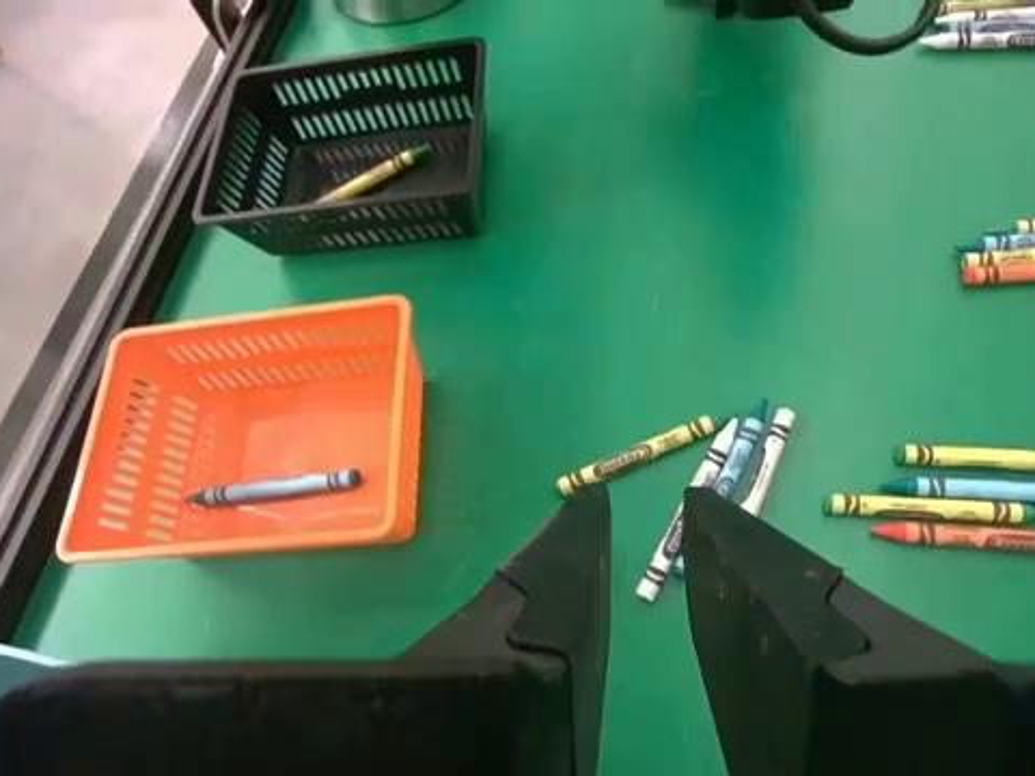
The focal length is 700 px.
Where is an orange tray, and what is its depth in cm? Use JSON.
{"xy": [242, 432], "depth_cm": 37.1}
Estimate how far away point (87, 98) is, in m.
1.935
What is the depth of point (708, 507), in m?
0.095
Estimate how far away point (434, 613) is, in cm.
31.9
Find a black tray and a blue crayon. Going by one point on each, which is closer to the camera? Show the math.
Black tray: at (354, 141), depth ≈ 44.5 cm
Blue crayon: at (277, 490), depth ≈ 34.6 cm
Compare the depths: 34.6 < 44.5
Closer: blue crayon
